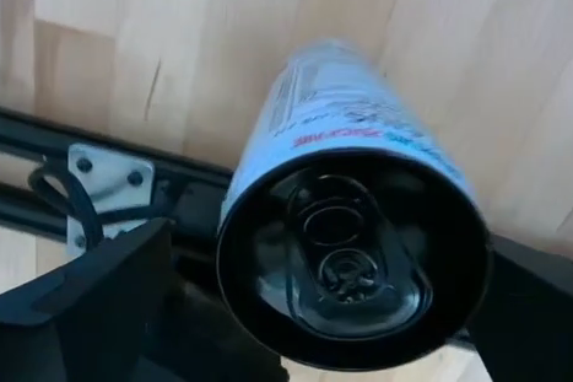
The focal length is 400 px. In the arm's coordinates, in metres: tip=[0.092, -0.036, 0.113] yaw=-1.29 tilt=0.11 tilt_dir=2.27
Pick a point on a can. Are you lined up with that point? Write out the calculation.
Can: pixel (351, 246)
Going straight down, the gripper lands at: (299, 234)
Offset right in the picture: about 0.010 m
Offset up in the picture: about 0.014 m, ignoring height (the point only appears below the landing spot because of the viewpoint)
Picture right, in the arm's axes = (cos(yaw), sin(yaw)) = (cos(-1.29), sin(-1.29)) = (0.277, -0.961)
Picture up, in the arm's axes = (-sin(yaw), cos(yaw)) = (0.961, 0.277)
Move = offset right * picture right + offset up * picture up = 0.010 * (0.277, -0.961) + 0.014 * (0.961, 0.277) = (0.016, -0.006) m
Target = tip + move = (0.092, -0.036) + (0.016, -0.006) = (0.108, -0.042) m
Length of the move = sqrt(0.016^2 + (-0.006)^2) = 0.017 m
Lined up (within 0.02 m)? 0.017 < 0.02, so yes
